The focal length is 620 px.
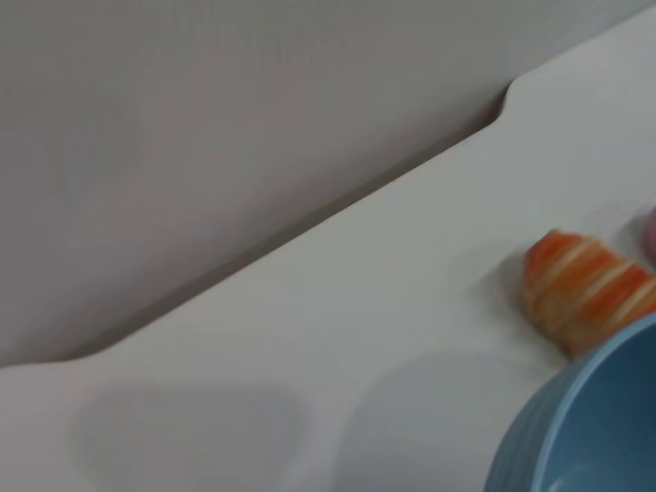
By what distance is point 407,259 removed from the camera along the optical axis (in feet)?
1.178

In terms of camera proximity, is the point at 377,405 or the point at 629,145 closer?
the point at 377,405

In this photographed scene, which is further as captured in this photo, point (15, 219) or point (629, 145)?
point (629, 145)

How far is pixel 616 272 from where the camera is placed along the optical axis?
1.043ft

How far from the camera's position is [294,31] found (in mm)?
287

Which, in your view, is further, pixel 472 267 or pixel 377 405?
pixel 472 267

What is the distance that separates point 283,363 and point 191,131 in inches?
4.79

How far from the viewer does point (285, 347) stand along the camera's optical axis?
0.319 metres

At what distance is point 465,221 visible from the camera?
380 mm

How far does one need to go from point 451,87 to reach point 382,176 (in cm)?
7.4

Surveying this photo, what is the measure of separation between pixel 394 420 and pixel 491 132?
22.3 centimetres

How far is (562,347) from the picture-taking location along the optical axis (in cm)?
33.2

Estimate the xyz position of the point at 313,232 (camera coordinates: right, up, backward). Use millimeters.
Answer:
(-5, 10, -365)

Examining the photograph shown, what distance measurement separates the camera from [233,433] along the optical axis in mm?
292

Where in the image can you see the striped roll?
[589, 290]

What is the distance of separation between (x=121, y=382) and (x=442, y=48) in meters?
0.261

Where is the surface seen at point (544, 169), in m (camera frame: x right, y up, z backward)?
(0.147, 0.052, -0.413)

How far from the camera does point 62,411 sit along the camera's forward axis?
0.292m
